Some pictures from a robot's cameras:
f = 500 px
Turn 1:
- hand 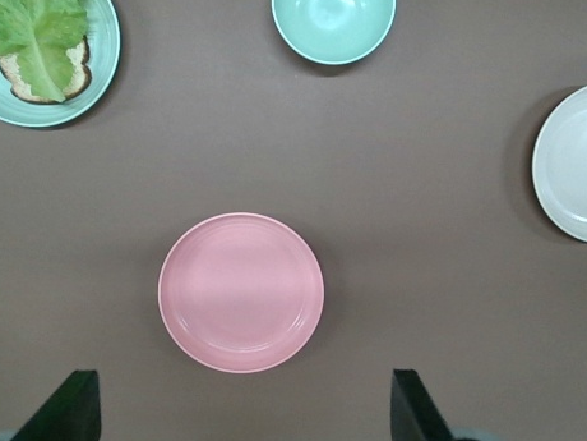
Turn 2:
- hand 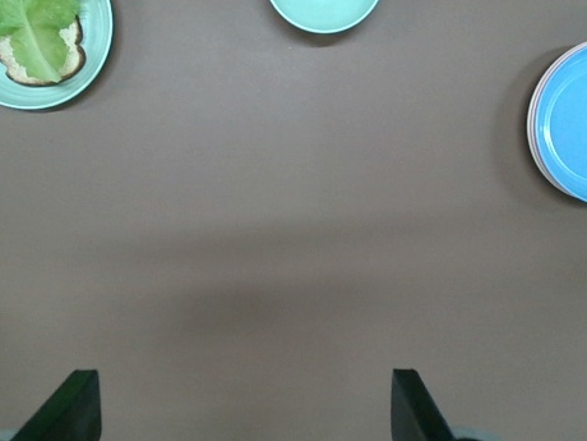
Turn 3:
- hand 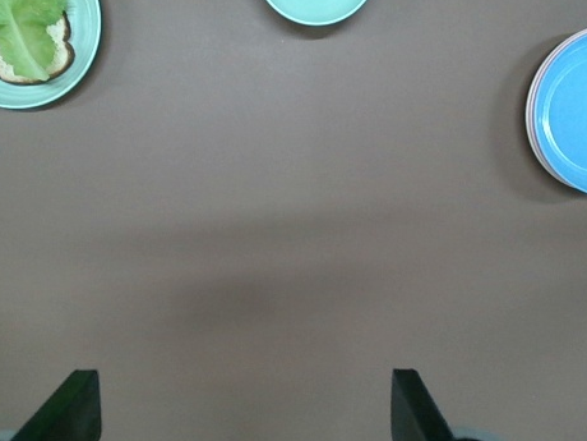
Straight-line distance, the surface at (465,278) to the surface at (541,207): 13 cm.
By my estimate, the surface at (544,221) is 63 cm from the camera.
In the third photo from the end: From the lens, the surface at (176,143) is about 59 cm away.
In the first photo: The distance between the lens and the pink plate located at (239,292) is 62 cm.
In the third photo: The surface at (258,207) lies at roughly 60 cm from the camera.
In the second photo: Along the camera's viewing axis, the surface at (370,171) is 61 cm out.
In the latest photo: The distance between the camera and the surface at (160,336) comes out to 63 cm.
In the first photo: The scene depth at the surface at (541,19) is 58 cm.
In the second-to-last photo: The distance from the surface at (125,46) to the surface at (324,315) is 41 cm.
